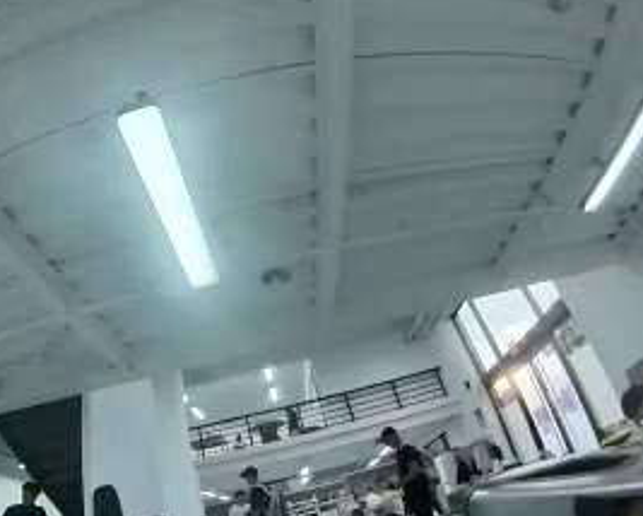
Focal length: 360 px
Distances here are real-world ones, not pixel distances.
spatial distance point (555, 174) to point (131, 500) - 4.4m
Euclidean point (415, 71)–point (186, 324) - 2.5m
estimated depth of point (369, 360) - 5.1m
distance point (369, 295) to point (369, 360) - 2.0m
distance camera to point (555, 174) - 2.9m
